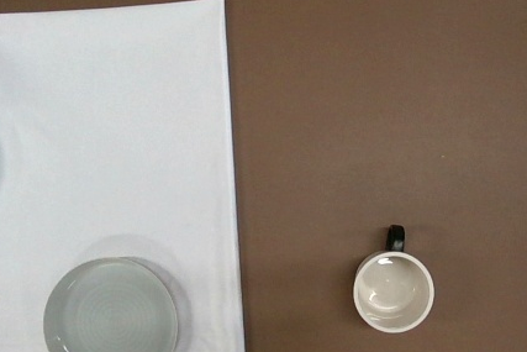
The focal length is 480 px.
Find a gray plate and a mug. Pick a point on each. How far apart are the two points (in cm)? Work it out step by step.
Gray plate: at (111, 325), depth ≈ 65.4 cm
Mug: at (394, 292), depth ≈ 64.4 cm
Difference across the image ≈ 39.0 cm
Depth difference = 65.4 − 64.4 = 1.0 cm
Distance = √(difference across the image² + depth difference²) = √(39.0² + 1.0²) = 39.0 cm
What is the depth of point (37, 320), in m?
0.666
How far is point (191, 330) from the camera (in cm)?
65.7
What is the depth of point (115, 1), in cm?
66.3
